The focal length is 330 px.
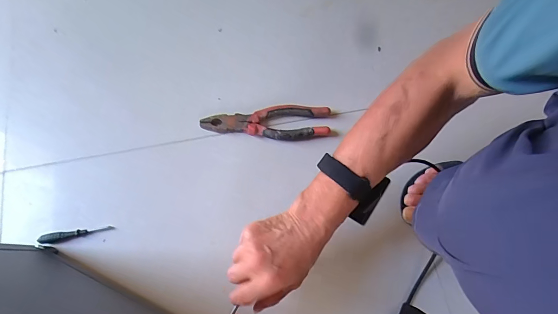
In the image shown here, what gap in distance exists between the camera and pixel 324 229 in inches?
15.03

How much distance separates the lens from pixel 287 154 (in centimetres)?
51.6

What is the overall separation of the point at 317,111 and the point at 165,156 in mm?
250

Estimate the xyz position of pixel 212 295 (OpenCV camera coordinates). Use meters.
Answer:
(-0.092, 0.192, 0.455)

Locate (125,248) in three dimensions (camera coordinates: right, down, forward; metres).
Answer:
(-0.218, 0.130, 0.470)

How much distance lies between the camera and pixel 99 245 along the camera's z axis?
0.47m

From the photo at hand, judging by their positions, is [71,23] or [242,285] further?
[71,23]

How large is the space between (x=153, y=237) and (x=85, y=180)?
13.8 centimetres

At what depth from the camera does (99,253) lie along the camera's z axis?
0.47 metres

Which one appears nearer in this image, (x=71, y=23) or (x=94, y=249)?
(x=94, y=249)

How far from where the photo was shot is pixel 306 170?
0.51 metres

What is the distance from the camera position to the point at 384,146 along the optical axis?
1.162ft

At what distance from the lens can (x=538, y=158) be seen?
14.9cm

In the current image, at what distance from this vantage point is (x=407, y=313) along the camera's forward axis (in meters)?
0.32

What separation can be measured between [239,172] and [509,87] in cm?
35.9

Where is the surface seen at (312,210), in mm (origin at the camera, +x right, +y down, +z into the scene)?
(39, 64, 389)

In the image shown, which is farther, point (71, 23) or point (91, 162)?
point (71, 23)

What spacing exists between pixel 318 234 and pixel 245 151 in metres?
0.19

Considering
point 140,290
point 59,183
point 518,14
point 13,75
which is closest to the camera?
point 518,14

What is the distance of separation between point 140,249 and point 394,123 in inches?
15.05

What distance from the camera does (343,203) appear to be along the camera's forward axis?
376 mm

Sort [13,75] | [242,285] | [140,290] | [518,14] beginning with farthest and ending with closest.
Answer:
[13,75], [140,290], [242,285], [518,14]

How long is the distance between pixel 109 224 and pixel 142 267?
3.14 inches
